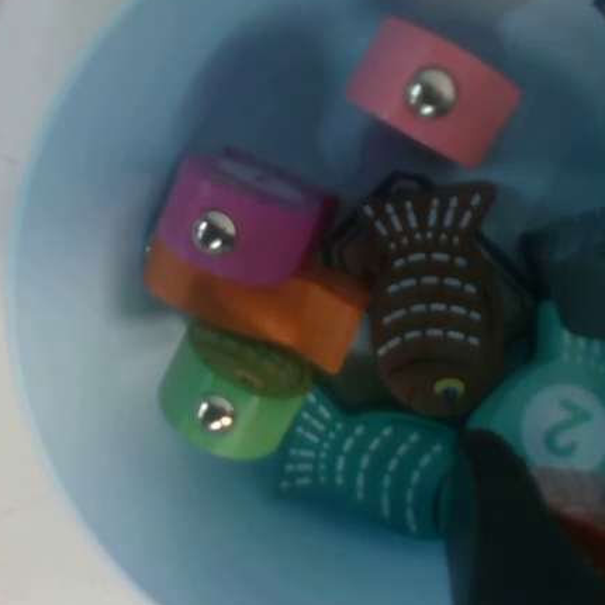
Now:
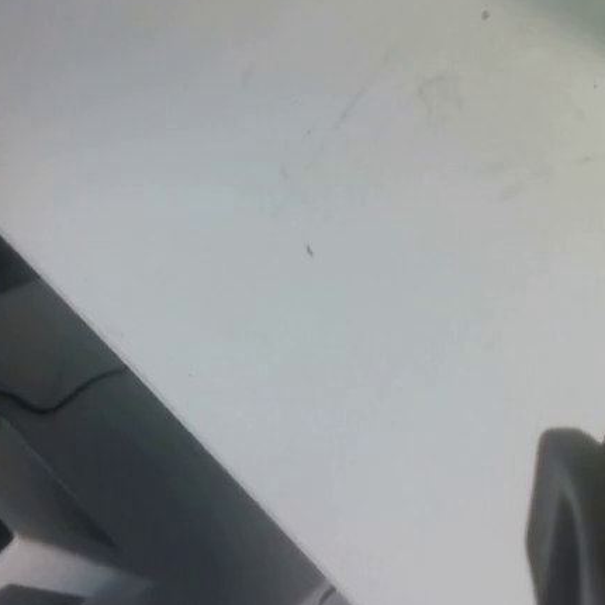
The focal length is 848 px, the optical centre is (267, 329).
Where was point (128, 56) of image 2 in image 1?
out of view
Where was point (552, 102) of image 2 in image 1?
out of view
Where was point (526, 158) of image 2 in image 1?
out of view
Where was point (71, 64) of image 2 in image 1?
out of view
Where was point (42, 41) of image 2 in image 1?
out of view
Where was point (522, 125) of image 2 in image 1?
out of view
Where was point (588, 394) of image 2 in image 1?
out of view
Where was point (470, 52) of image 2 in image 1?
out of view
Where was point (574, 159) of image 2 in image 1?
out of view
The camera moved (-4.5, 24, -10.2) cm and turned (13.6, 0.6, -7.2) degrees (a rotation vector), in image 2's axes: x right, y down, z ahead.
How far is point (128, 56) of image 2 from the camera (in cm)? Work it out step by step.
Same point in image 1: out of view, so can't triangulate
Depth ≈ 29.1 cm
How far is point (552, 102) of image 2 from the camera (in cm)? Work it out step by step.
Same point in image 1: out of view, so can't triangulate
Depth ≈ 26.5 cm
